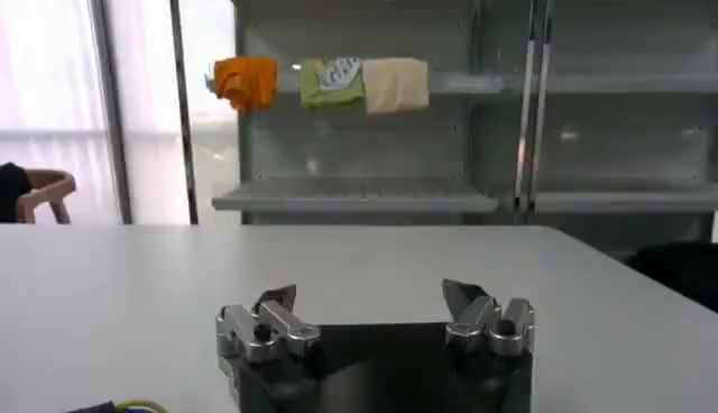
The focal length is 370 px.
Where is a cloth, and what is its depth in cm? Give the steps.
Location: (397, 75)
Edge pixels: (364, 87), (427, 82)
Span in the image = sqrt((427 - 364)^2 + (87 - 82)^2) = 63 px
Real span ≈ 18.7 cm
Distance = focal length * real span / span in the image = 370 * 18.7 / 63 = 109.8 cm
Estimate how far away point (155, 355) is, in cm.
27.7
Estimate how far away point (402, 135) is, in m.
1.495
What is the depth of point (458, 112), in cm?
146.7
